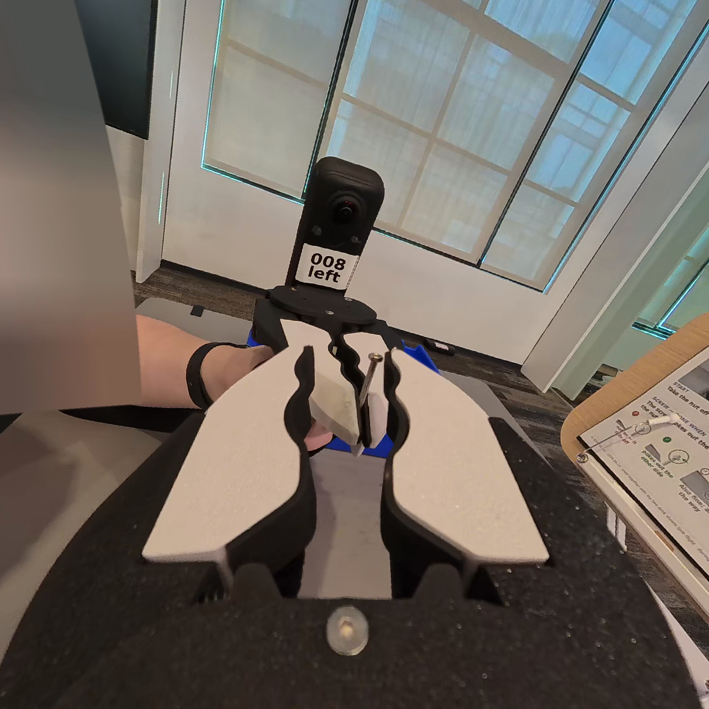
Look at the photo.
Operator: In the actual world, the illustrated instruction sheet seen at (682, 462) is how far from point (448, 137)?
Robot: Approximately 2.88 m
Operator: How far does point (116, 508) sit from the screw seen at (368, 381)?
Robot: Approximately 0.10 m
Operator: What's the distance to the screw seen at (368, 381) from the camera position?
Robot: Approximately 0.15 m
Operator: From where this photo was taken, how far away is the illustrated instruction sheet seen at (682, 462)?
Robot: Approximately 0.33 m
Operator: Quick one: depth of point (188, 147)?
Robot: Approximately 2.43 m
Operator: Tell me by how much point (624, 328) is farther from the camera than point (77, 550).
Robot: Approximately 2.98 m
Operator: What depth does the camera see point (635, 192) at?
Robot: Approximately 2.95 m
